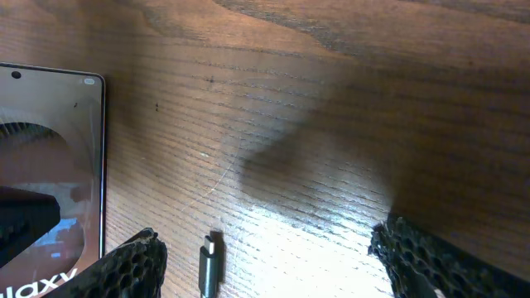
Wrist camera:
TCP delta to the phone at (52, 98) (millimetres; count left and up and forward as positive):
+107, +37, +61
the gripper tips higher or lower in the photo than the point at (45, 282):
higher
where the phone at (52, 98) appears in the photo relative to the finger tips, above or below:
above
